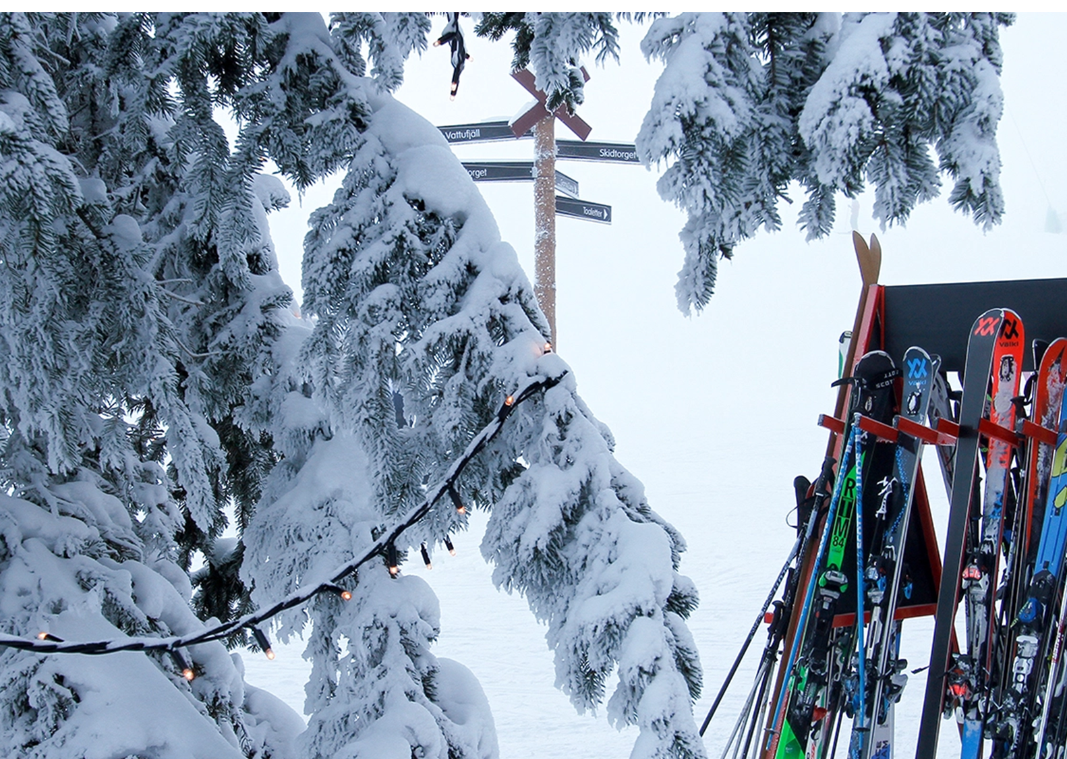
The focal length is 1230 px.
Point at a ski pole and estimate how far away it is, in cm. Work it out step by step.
Location: (775, 588)
Edges: (702, 733), (832, 460)
Size in pixels = √((832 − 702)² + (733 − 460)²) = 302 px
Actual size ≈ 117.7 cm
Depth = focal length × actual size / size in pixels = 1230 × 117.7 / 302 = 479.4 cm
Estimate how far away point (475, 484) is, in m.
3.75
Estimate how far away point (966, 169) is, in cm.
324.2
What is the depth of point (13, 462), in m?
4.25
